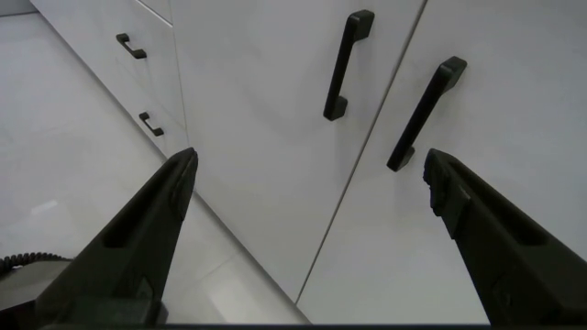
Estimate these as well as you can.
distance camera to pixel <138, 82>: 761 millimetres
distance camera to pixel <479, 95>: 196 millimetres
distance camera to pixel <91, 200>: 864 millimetres
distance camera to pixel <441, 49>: 201 millimetres
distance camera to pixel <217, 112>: 502 millimetres
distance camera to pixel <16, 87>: 1143 millimetres
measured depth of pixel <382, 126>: 265 millimetres
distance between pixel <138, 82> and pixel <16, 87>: 770 millimetres
